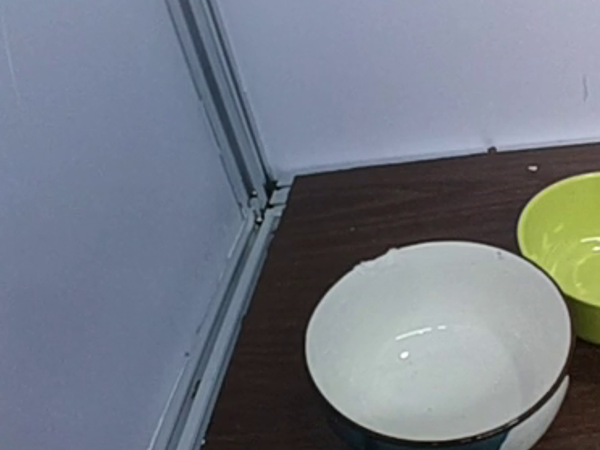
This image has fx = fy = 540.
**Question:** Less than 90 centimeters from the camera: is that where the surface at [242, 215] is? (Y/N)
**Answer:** Y

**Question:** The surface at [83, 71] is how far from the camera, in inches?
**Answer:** 12.2 inches

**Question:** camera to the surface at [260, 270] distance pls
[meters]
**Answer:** 0.386 meters

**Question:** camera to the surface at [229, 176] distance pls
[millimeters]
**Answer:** 506 millimeters

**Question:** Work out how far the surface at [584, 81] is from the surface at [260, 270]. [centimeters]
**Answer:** 31.4 centimeters

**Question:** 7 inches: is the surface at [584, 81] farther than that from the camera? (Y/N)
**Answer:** Y

